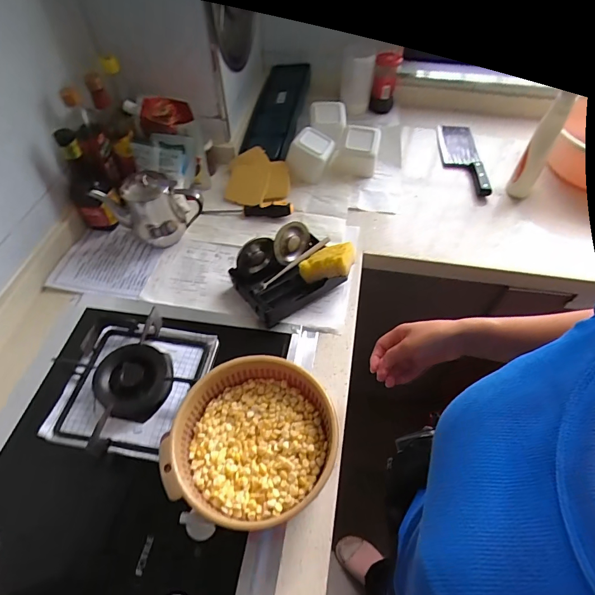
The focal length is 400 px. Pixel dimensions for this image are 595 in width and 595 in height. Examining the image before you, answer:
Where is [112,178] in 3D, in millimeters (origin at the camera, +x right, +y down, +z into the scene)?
(-363, -234, 776)

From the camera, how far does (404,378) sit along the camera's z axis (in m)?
0.557

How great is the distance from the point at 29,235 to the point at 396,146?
0.850 meters

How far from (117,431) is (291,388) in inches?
10.11

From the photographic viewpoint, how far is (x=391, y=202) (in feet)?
3.013

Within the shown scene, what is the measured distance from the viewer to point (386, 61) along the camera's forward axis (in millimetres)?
1099

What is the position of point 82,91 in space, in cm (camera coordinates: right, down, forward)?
(-37.1, -35.5, 68.3)

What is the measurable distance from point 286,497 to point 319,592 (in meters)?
0.113

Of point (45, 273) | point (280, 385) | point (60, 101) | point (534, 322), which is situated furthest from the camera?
point (45, 273)

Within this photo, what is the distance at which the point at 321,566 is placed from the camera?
1.608 ft

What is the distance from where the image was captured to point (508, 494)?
234 millimetres

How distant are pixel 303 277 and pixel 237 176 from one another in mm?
342

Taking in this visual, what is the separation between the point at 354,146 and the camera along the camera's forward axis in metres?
0.901

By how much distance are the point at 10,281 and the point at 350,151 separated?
2.356 ft

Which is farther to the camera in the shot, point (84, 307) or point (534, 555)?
point (84, 307)

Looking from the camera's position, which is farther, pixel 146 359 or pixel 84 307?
pixel 84 307

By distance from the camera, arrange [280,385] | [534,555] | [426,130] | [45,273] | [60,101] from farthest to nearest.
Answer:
[426,130] > [45,273] > [60,101] > [280,385] > [534,555]

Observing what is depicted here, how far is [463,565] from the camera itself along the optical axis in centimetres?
23.3

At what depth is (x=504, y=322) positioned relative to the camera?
1.633 feet

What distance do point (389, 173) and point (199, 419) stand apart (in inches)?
28.93

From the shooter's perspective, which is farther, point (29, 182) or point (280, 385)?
point (29, 182)

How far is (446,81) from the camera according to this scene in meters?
1.136

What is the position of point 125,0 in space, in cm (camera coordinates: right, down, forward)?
(-23.4, -40.4, 53.8)
